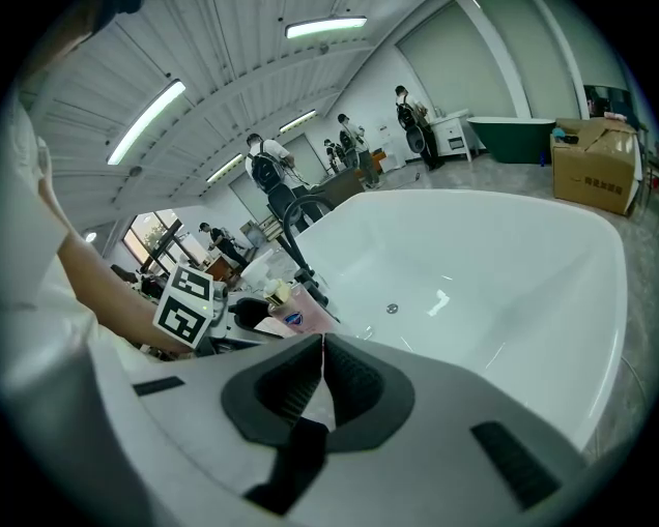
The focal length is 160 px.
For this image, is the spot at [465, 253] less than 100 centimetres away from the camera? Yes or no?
yes

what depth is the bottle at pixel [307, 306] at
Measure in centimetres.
about 25.1 centimetres

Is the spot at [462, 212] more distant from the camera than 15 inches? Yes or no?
yes

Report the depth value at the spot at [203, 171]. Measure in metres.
about 3.025 metres

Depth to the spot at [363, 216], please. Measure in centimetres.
about 123.5 centimetres

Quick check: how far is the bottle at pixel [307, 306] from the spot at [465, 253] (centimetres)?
about 73.7 centimetres

